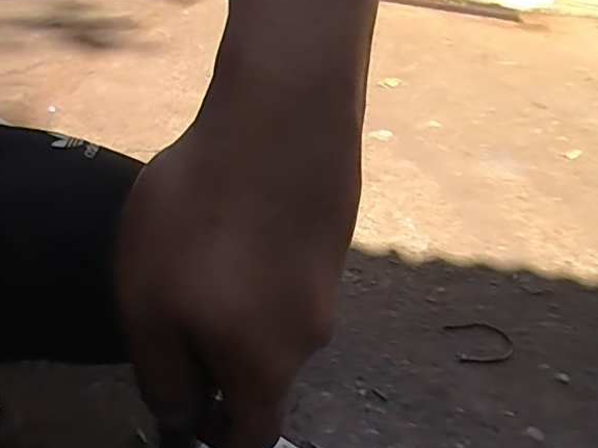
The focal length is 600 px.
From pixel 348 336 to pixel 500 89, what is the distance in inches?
50.02

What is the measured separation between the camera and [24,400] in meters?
0.673

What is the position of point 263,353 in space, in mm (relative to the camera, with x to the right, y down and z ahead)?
(-11, 41, 185)

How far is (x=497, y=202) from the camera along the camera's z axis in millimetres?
1234

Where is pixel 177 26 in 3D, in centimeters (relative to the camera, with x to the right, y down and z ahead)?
(-42.9, -69.5, 212.0)

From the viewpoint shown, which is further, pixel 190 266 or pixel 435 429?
pixel 435 429

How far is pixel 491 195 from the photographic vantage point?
1.258m

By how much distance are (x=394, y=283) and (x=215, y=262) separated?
31.88 inches

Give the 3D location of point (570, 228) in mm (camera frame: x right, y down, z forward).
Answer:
(532, 8, 1180)

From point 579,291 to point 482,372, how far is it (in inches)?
11.94

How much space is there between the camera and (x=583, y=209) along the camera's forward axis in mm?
1250

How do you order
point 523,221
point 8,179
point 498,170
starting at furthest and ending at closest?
point 498,170 → point 523,221 → point 8,179

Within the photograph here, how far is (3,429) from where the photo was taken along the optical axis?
0.636 metres

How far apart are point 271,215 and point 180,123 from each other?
125.4cm

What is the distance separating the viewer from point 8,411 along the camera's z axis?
0.655 meters

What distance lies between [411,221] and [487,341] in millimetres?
303

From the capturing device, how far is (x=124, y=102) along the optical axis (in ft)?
4.649

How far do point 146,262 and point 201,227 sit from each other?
0.021m

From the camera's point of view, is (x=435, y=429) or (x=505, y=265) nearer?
(x=435, y=429)

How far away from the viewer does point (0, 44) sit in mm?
1635

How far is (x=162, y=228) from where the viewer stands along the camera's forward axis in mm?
173

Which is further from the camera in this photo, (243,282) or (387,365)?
(387,365)

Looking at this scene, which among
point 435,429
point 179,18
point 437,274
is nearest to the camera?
point 435,429
